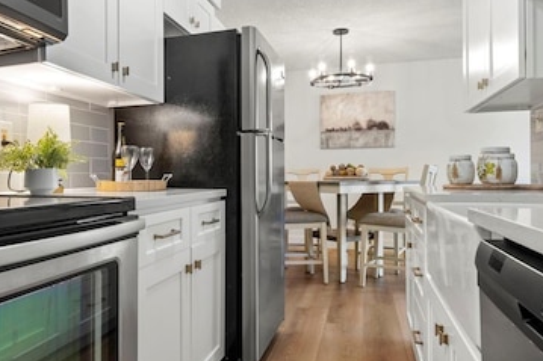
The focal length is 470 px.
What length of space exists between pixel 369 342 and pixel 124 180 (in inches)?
67.7

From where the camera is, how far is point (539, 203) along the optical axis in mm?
1662

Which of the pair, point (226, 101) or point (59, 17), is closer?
point (59, 17)

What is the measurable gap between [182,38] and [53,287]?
5.37 feet

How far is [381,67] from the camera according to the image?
256 inches

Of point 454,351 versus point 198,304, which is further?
point 198,304

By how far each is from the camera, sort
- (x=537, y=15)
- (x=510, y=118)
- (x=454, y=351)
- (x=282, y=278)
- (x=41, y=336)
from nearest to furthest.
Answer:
1. (x=41, y=336)
2. (x=454, y=351)
3. (x=537, y=15)
4. (x=282, y=278)
5. (x=510, y=118)

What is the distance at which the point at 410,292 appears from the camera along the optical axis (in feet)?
9.26

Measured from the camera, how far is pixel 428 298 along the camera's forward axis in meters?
1.88

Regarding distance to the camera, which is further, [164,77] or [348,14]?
[348,14]

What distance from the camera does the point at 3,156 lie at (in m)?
1.41

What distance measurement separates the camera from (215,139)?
2.25 m

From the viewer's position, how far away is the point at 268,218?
249 cm

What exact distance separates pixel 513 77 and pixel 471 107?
0.82 m

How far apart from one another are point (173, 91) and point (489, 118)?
5.02 metres

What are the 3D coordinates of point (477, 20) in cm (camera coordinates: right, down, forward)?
(103, -82, 255)

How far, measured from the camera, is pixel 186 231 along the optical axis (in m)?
1.81

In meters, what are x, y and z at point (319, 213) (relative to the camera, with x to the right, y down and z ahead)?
(0.42, 0.30, 4.46)

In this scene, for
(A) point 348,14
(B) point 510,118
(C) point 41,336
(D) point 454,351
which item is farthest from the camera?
(B) point 510,118

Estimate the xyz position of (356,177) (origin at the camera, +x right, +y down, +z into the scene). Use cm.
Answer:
(80, -3, 476)

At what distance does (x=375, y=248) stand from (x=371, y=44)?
7.85ft

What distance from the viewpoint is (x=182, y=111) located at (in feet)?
7.55

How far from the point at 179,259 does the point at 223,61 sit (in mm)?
1015
